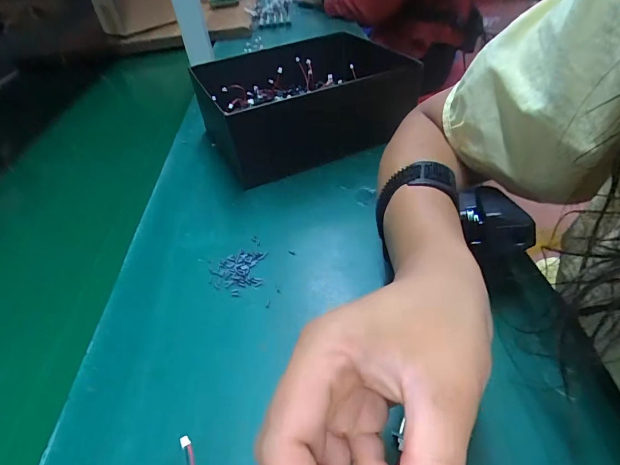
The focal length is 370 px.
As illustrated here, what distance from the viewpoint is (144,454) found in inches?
8.67

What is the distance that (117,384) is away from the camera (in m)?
0.256

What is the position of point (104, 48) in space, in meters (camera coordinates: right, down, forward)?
(-0.571, -0.510, 1.041)

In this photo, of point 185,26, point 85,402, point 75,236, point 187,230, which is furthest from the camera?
point 75,236

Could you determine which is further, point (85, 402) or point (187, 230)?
point (187, 230)

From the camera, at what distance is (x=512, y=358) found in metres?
0.226

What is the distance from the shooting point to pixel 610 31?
193 mm

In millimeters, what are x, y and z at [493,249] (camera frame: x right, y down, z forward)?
(120, 11, 245)

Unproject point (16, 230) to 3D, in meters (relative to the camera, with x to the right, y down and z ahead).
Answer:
(-0.725, -0.006, 0.926)

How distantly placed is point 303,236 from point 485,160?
16.5 cm

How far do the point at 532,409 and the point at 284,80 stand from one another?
0.468m

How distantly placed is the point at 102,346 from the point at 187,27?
51.1 cm

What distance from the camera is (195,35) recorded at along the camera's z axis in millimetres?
585

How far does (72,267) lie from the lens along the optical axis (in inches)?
42.54

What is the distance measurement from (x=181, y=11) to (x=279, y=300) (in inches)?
20.30

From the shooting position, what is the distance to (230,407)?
0.239 meters

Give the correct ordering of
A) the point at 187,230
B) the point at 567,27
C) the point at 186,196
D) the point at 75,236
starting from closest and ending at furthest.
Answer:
the point at 567,27
the point at 187,230
the point at 186,196
the point at 75,236

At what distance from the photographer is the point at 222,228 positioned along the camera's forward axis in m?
0.370

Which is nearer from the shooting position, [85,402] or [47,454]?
[47,454]

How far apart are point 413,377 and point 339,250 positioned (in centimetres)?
20.5

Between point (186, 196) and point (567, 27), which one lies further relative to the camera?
point (186, 196)

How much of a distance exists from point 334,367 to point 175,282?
227mm

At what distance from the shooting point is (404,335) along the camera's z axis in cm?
13.6
